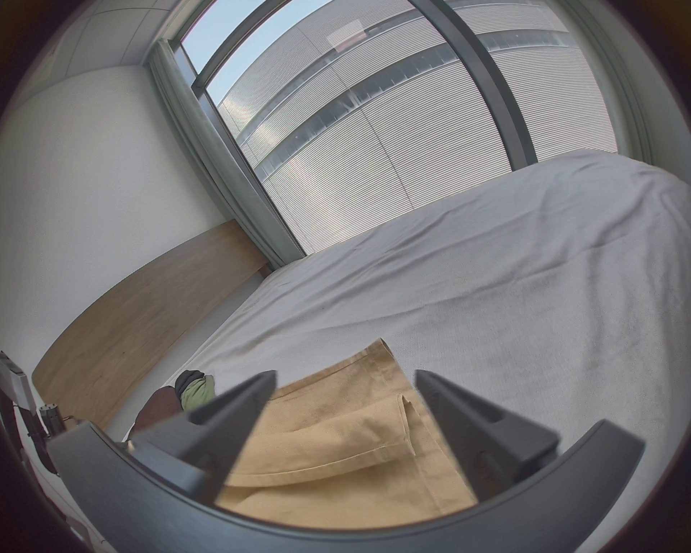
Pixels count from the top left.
pixel (424, 137) observed depth ... 29.2in.
point-to-point distance pixel (267, 418)–pixel (382, 381) ... 6.5in.
measured depth of pixel (267, 418) ... 8.1in.
how much farther pixel (195, 203) is than pixel (305, 294) ... 16.5in.
camera-to-pixel (497, 366) distance ... 5.3in.
nearer of pixel (382, 381) and pixel (378, 351) ... Pixel (382, 381).
range pixel (424, 137) to pixel (195, 203) ... 56.3in.
